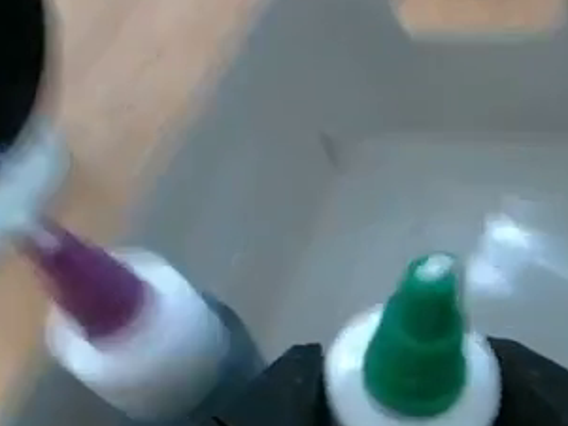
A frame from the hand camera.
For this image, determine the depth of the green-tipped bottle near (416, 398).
8.0 cm

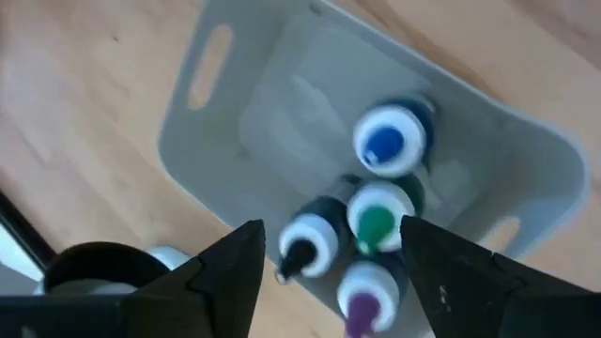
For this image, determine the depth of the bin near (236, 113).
25.7 cm

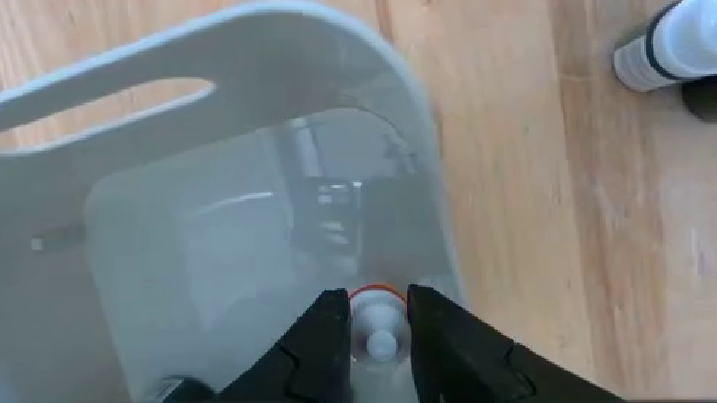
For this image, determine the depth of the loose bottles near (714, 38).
9.6 cm

